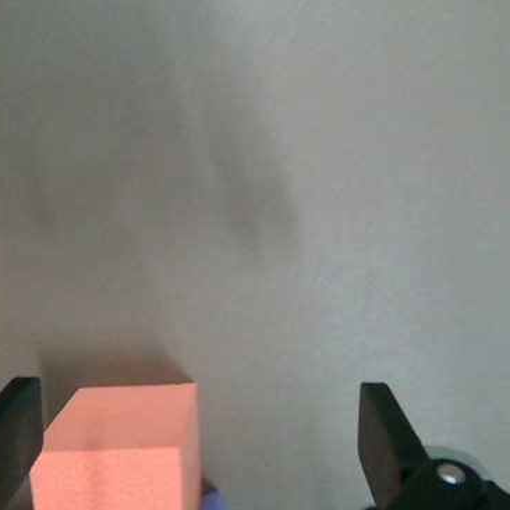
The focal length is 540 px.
the move, not forward, that aims the claw at the orange block located at (117, 464)? Answer: I'd say 3.1 cm to the left and 3.2 cm down.
How far forward along the approach axis does the orange block located at (117, 464) sit relative to the gripper's fingertips? Answer: 2.3 cm along the approach axis.
